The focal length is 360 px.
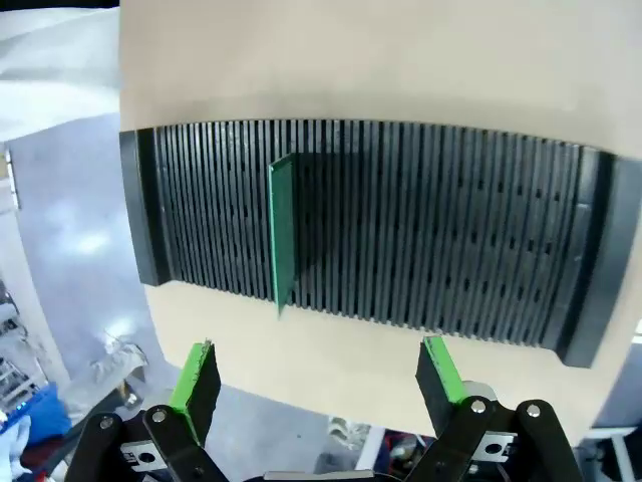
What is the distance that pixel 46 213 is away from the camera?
6.356 ft

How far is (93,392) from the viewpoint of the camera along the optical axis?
69.23 inches

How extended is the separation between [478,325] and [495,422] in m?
0.224

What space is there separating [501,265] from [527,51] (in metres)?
0.177

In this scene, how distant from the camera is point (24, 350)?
2257 millimetres

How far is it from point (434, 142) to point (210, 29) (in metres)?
0.248

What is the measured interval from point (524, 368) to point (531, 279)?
0.105 meters

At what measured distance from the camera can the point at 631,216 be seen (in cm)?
19.5

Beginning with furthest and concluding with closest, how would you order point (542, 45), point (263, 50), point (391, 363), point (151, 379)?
point (151, 379) > point (391, 363) > point (263, 50) > point (542, 45)

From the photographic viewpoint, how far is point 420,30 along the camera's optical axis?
25.3cm

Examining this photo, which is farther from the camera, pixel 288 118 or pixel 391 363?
pixel 391 363

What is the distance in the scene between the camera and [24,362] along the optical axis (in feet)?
7.349

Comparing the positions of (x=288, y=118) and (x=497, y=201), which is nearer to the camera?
(x=497, y=201)

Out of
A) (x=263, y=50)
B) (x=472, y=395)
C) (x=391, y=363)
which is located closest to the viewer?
(x=472, y=395)

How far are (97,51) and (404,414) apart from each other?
0.622 metres

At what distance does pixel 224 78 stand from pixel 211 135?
0.060 meters

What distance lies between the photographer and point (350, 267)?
319 mm

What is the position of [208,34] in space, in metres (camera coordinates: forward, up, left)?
(0.314, 0.214, 0.114)

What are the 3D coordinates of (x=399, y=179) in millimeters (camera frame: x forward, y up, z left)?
(280, 53, -63)

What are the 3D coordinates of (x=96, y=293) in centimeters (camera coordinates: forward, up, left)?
(197.2, -29.6, 140.3)

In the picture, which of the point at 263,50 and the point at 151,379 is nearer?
the point at 263,50

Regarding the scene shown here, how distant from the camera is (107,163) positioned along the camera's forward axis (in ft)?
5.205

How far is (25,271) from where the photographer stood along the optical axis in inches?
90.55
